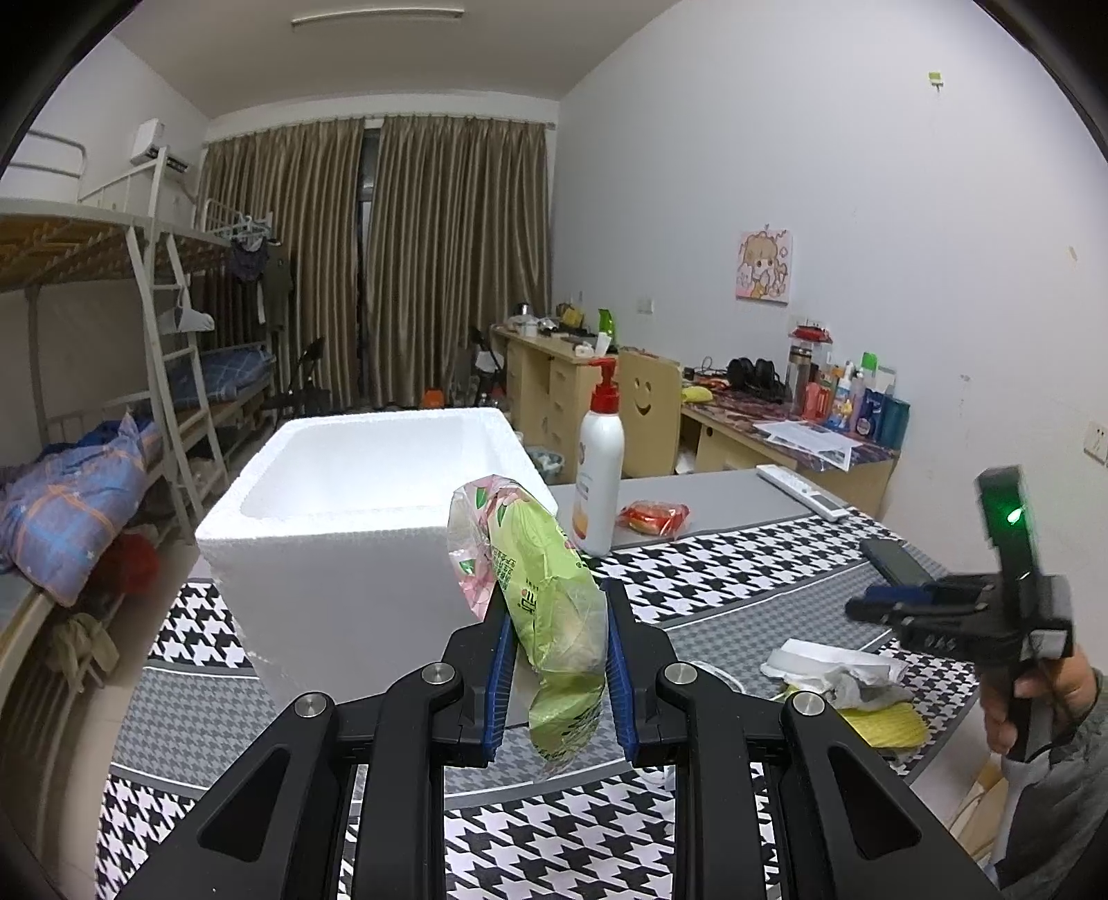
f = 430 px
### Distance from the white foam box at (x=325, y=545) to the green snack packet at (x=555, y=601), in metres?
The distance is about 0.116 m.

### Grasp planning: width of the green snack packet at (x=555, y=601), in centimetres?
Maybe 2.2 cm.

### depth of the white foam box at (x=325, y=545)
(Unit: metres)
Close to 0.157 m.

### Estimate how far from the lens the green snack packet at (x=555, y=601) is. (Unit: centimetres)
Its depth is about 9.1 cm.

